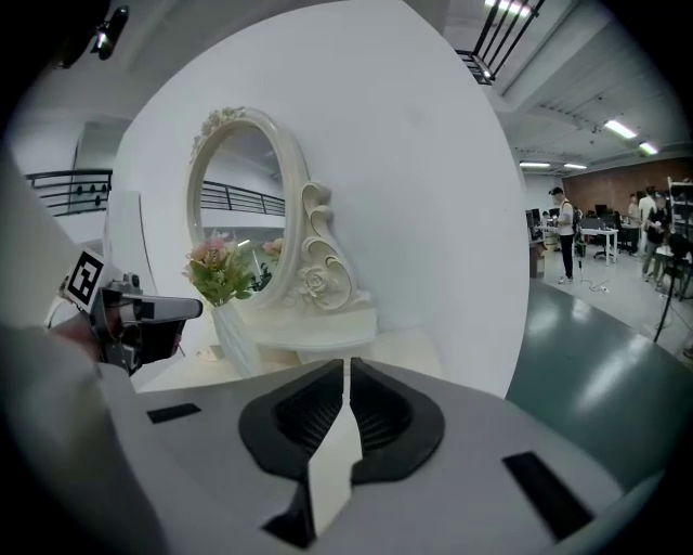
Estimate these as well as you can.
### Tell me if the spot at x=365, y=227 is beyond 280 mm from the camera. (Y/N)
Y

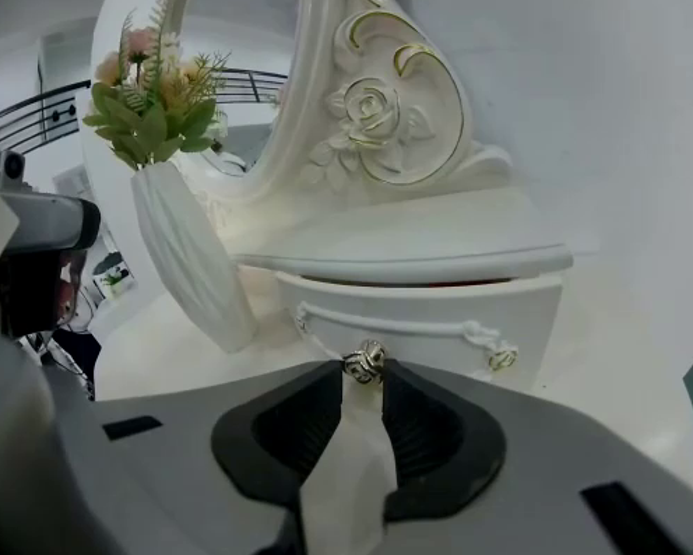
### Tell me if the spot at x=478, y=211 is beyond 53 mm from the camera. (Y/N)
Y

